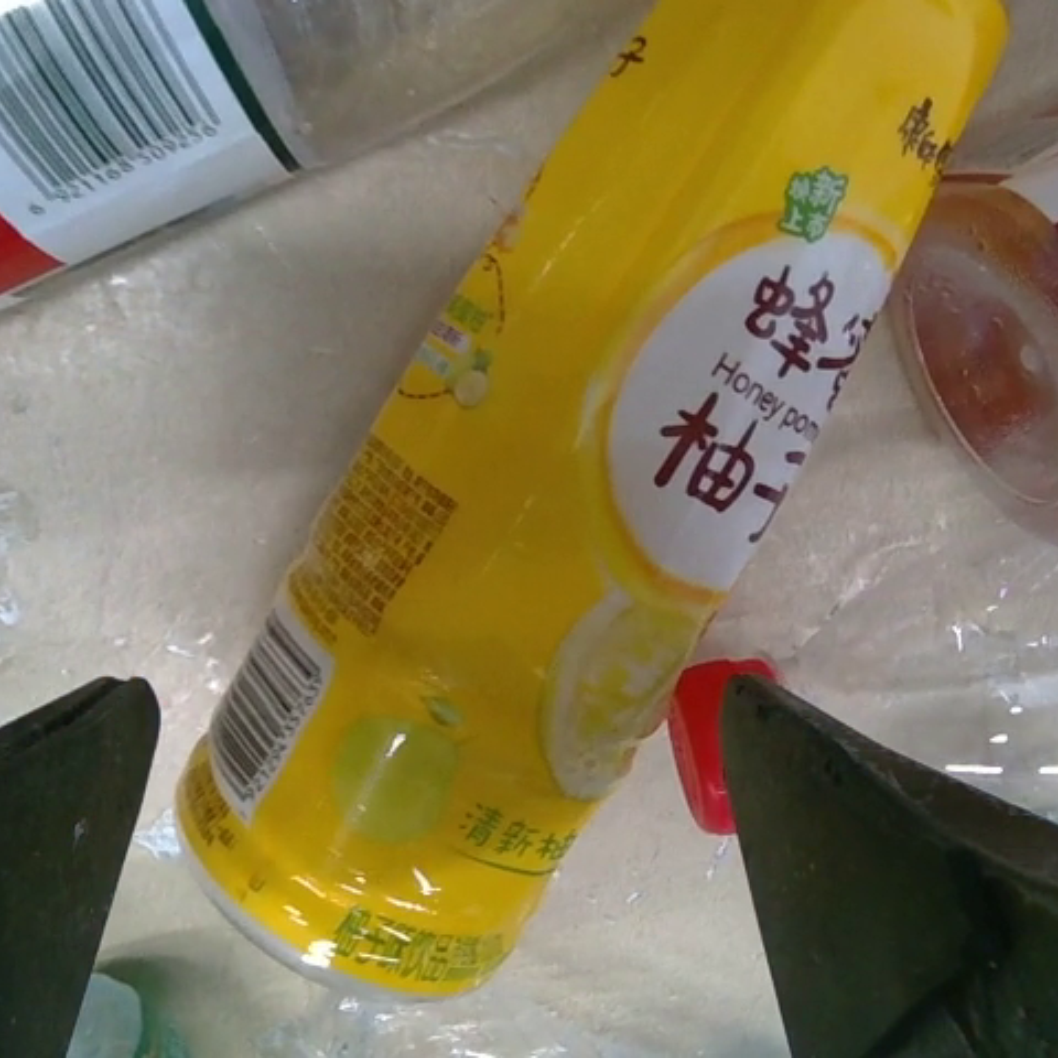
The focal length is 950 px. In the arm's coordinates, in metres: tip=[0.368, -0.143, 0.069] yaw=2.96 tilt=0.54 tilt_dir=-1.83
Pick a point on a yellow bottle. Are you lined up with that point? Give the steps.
Yellow bottle: pixel (547, 516)
Spot straight below the gripper: (433, 692)
Error right in the image ≈ 0.016 m
Error up in the image ≈ 0.031 m
Image right, in the arm's axes = (cos(yaw), sin(yaw)) = (cos(2.96), sin(2.96)) = (-0.984, 0.181)
Image up, in the arm's axes = (-sin(yaw), cos(yaw)) = (-0.181, -0.984)
Move = error right * image right + error up * image up = 0.016 * (-0.984, 0.181) + 0.031 * (-0.181, -0.984) = (-0.021, -0.028) m
Goal = tip + move = (0.368, -0.143) + (-0.021, -0.028) = (0.347, -0.171) m
Distance to move = sqrt((-0.021)^2 + (-0.028)^2) = 0.035 m
Lined up (within 0.02 m)? 0.035 >= 0.02, so no
